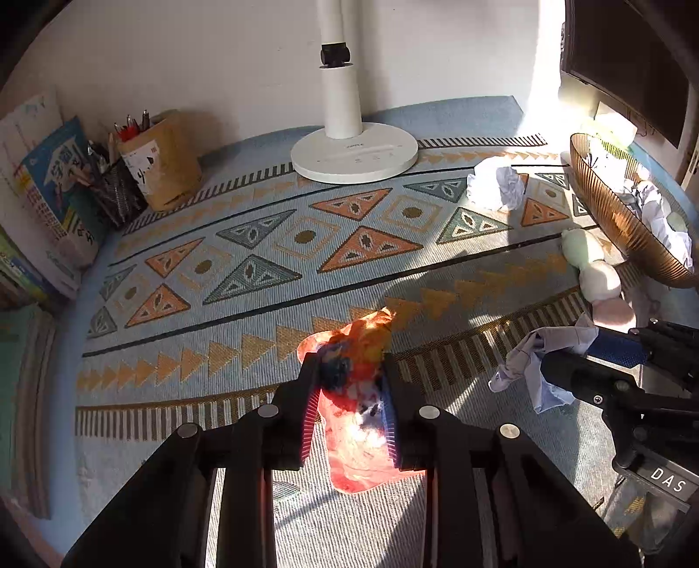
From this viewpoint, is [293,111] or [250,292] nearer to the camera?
[250,292]

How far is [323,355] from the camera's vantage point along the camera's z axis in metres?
0.12

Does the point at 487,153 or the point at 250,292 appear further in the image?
the point at 487,153

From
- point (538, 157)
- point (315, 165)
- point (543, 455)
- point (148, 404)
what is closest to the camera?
point (543, 455)

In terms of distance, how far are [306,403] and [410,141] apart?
31.5 centimetres

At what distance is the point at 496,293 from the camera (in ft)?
0.59

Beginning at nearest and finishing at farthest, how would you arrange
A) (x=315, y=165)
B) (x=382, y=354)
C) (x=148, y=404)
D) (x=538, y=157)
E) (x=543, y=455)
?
1. (x=543, y=455)
2. (x=382, y=354)
3. (x=148, y=404)
4. (x=315, y=165)
5. (x=538, y=157)

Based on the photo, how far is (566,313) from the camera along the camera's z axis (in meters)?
0.16

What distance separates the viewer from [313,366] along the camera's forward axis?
10.7 centimetres

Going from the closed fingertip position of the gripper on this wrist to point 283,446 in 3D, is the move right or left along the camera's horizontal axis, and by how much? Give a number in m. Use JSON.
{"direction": "left", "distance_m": 0.018}

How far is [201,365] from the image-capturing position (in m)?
0.17

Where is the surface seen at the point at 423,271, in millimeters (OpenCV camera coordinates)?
(58, -15, 196)

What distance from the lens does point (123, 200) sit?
0.28 meters

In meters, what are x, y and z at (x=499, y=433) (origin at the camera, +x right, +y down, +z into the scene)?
(0.046, 0.043, 0.063)

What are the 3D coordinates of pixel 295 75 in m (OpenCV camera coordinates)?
(-0.071, -0.301, 0.279)

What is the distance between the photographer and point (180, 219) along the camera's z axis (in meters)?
0.28

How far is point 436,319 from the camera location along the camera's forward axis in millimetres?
173

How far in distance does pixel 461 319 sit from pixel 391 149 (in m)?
0.21

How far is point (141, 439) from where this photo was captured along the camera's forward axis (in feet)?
0.44

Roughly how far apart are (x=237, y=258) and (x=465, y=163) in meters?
0.28

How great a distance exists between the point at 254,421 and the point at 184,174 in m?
0.33

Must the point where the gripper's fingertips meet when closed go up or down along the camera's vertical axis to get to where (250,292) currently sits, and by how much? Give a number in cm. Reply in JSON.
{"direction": "up", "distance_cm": 3.4}

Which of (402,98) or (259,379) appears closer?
(259,379)

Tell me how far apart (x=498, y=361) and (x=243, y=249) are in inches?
8.84

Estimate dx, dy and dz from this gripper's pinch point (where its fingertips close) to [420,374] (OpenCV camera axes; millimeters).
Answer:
(45, 15, 23)

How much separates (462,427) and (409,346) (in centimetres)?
9.7

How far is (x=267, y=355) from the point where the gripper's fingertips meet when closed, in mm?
66
